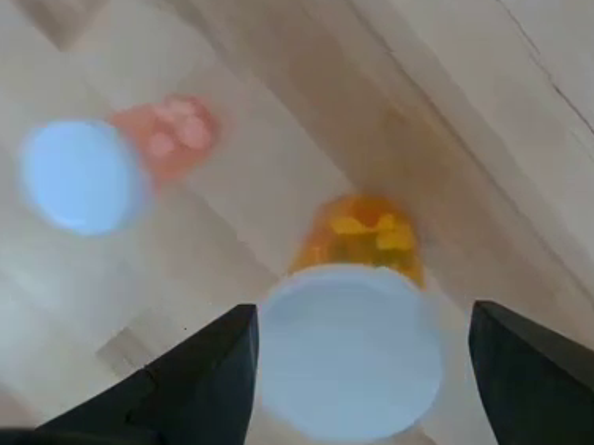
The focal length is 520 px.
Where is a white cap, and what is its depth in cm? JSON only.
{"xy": [86, 180], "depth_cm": 11.1}
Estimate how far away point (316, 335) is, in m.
0.11
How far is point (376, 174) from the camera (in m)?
0.16
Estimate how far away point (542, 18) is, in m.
0.14
